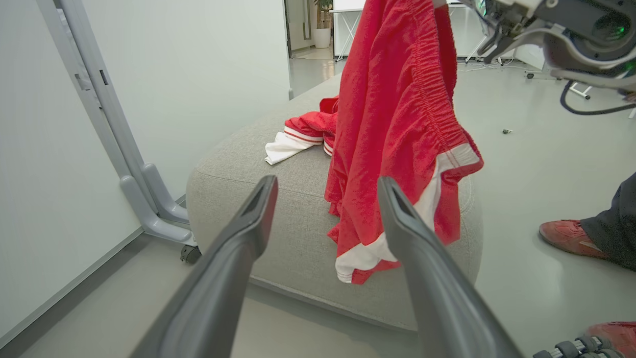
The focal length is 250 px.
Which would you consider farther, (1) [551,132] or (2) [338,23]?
(2) [338,23]

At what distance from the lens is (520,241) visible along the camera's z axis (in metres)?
0.71

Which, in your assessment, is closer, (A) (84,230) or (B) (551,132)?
(A) (84,230)

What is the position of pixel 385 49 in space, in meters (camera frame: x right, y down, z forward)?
(0.060, -0.115, 0.218)

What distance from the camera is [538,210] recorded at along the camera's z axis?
2.680 ft

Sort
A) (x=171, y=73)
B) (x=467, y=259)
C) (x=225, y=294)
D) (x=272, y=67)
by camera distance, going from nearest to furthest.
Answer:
1. (x=225, y=294)
2. (x=467, y=259)
3. (x=171, y=73)
4. (x=272, y=67)

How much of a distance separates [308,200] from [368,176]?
0.497 feet

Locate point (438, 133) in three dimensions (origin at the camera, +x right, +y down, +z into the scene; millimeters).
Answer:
(98, -37, 200)

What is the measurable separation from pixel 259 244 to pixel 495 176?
3.830 feet

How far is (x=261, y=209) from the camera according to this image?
0.09 metres

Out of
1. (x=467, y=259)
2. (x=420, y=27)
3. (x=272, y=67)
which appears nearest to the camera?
(x=420, y=27)

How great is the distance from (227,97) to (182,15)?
12.10 inches

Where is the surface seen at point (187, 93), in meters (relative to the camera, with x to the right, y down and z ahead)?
(-0.420, -0.275, 0.796)

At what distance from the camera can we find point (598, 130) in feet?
4.32

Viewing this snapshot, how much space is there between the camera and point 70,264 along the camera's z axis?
0.56 meters

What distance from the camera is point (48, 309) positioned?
52.7 cm

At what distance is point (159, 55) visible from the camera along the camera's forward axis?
684 millimetres

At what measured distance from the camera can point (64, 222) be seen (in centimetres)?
54.0

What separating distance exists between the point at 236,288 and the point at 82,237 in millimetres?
751

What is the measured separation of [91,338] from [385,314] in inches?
24.77

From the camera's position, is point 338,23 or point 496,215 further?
point 338,23

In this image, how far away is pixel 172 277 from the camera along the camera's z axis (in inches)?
25.98

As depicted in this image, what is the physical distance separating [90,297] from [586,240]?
1302 mm
